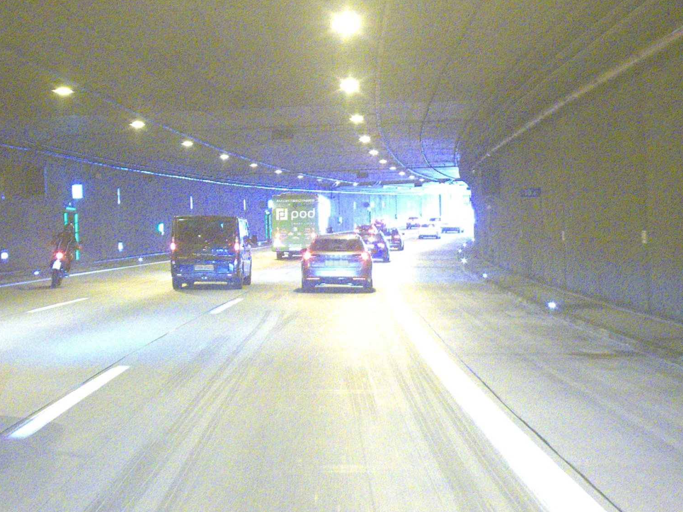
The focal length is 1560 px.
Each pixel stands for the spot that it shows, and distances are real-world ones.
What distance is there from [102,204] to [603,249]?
117 feet

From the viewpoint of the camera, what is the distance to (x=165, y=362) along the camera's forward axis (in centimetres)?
1802

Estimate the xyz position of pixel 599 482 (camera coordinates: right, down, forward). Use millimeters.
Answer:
(1581, 1380, 9563)

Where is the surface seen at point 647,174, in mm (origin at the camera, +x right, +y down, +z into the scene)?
(5016, -1334, 25589)

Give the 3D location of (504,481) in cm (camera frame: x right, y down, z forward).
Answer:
(101, 139, 969)

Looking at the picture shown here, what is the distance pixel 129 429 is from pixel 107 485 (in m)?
2.67

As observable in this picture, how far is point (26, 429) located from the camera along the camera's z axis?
11881 millimetres

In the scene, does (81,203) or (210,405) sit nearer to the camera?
(210,405)

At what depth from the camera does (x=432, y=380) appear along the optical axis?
16.0 m

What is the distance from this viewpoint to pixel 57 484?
367 inches

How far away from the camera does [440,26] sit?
28133 millimetres

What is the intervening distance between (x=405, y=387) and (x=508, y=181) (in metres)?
37.7

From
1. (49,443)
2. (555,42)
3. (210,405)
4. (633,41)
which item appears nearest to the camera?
(49,443)

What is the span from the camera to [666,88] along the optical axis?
78.9 feet

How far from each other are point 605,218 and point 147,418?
752 inches

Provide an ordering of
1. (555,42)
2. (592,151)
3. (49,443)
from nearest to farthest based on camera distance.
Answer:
(49,443) < (555,42) < (592,151)

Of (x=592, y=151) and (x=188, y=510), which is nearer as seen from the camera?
(x=188, y=510)

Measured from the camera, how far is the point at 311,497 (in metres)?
9.03

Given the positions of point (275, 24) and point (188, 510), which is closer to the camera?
point (188, 510)

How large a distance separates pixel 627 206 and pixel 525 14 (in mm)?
3971

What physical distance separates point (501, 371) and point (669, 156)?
7.90m

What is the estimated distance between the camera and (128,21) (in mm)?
25871

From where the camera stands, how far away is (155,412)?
13.1 meters
